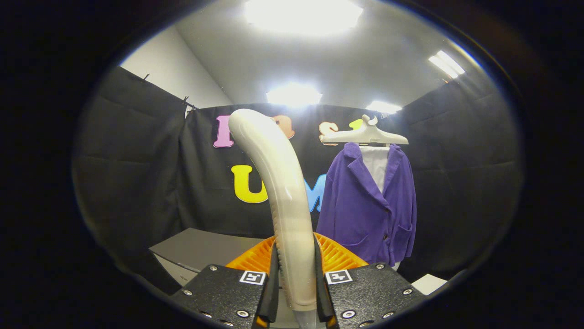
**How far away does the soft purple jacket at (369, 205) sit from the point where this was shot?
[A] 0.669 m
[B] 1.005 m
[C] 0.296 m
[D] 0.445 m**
D

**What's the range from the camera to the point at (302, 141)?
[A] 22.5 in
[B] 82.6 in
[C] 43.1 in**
C

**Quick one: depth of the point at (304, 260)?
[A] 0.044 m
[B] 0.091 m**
B

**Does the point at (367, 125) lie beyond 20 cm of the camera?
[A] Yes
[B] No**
A

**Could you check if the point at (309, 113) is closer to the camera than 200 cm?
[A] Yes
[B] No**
A

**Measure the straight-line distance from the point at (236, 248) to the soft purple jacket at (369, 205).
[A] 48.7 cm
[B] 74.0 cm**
A

